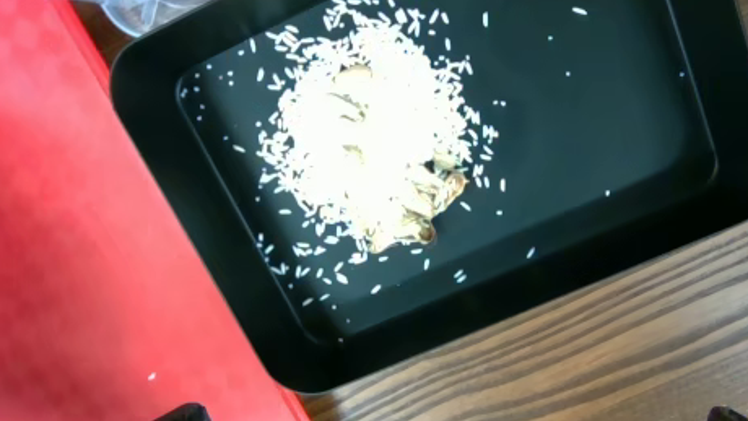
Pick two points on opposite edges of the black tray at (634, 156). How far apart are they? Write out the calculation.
True span ≈ 27.0 cm
Edge pixels: (185, 225), (733, 1)
Span in pixels = √((733 − 185)² + (225 − 1)²) = 592 px
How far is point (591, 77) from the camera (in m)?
0.267
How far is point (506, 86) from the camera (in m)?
0.268
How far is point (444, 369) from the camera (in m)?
0.310
